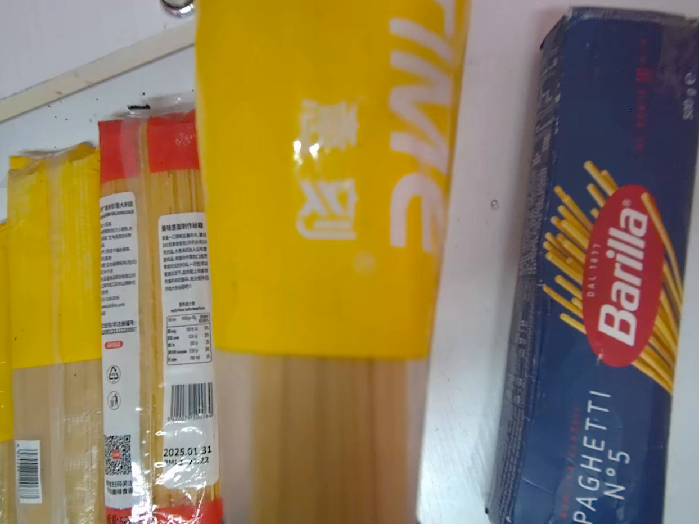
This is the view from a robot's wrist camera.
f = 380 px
Question: Which has more distance from the camera: point (192,441) or point (654,511)?
Answer: point (192,441)

Question: Distance of point (32,471) from camera < 170 mm? (Y/N)
Answer: N

Question: What is the distance between the camera and point (564,78) (mm)?
Answer: 216 mm

Question: Range to point (509,194) (mm)?
Answer: 249 mm

Question: Give an estimate of the distance between point (509,194) and point (192,441). In mm, please.
Answer: 246 mm

Question: Compute the depth of point (460,501) in camera coordinates. In mm, please.
Answer: 238 mm

Question: how far between point (564,78) and point (654,511)
In mm, please.
Answer: 205 mm

Question: Depth of point (188,363) from the viewer (mm)?
Answer: 235 mm

